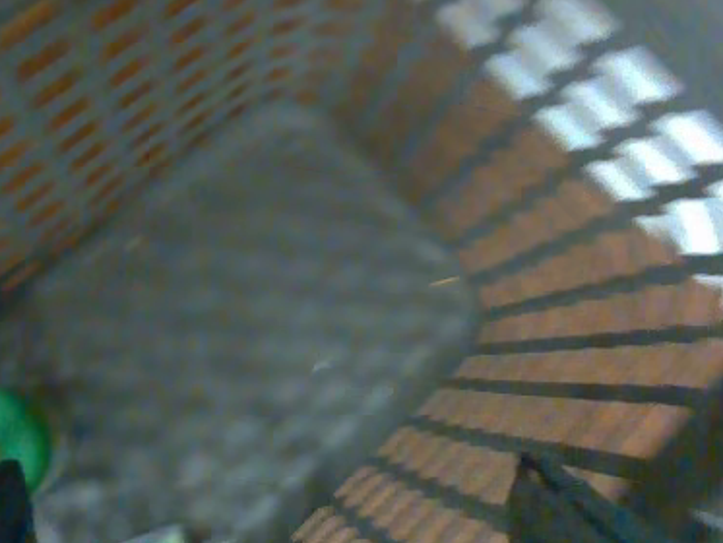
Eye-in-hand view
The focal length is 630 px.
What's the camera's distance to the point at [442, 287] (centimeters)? 44.7 cm
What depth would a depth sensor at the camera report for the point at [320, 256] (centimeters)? 43.6 cm
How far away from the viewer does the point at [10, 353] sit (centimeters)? 37.5 cm
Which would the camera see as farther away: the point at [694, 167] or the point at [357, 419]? the point at [357, 419]
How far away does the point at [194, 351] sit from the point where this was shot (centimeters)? 40.5 cm
